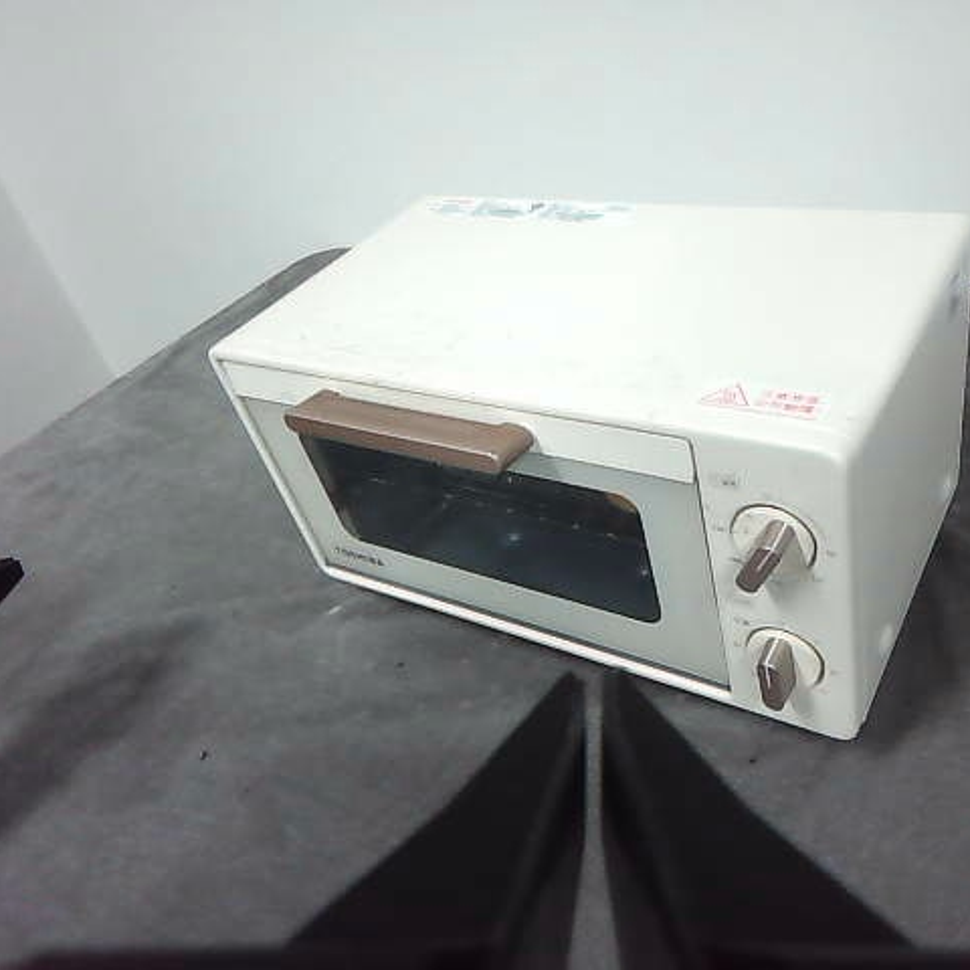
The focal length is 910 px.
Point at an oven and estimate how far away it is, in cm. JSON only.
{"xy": [613, 445], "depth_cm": 39.5}
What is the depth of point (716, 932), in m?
0.067
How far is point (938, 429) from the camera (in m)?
0.478
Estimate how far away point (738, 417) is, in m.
0.367
